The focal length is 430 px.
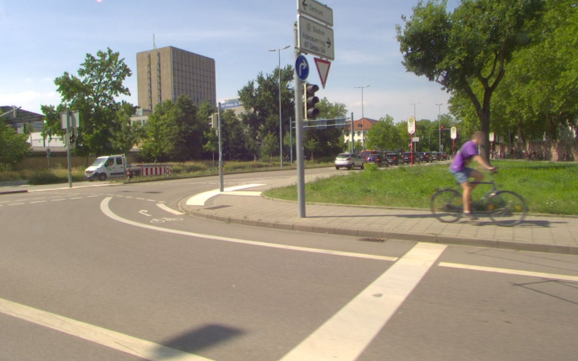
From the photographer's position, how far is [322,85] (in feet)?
34.8

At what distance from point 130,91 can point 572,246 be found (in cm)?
5228

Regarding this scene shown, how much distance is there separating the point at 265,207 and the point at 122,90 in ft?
148

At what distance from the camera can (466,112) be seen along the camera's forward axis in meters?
62.5

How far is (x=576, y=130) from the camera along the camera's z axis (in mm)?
66741

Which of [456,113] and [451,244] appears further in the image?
[456,113]

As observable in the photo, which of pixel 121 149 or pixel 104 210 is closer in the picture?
pixel 104 210

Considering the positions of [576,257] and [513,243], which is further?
[513,243]

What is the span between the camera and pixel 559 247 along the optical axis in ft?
24.4

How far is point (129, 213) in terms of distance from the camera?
40.4 feet

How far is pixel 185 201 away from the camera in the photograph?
594 inches

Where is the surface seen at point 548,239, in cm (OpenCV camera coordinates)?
(455, 99, 800)

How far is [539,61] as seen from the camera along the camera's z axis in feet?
129

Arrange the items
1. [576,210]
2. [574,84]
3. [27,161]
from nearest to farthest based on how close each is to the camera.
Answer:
[576,210] < [574,84] < [27,161]

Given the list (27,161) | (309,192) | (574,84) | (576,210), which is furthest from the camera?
(27,161)

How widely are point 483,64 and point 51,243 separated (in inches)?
971

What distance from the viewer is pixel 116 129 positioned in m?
47.9

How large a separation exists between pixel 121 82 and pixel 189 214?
1758 inches

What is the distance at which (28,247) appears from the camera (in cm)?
743

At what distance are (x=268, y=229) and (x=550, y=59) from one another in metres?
38.0

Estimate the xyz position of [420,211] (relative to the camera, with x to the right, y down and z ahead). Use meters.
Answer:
(3.29, 0.76, 11.14)

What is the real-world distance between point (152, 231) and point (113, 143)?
4188 centimetres

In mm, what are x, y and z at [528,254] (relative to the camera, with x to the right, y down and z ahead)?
(3861, 1146, 7357)
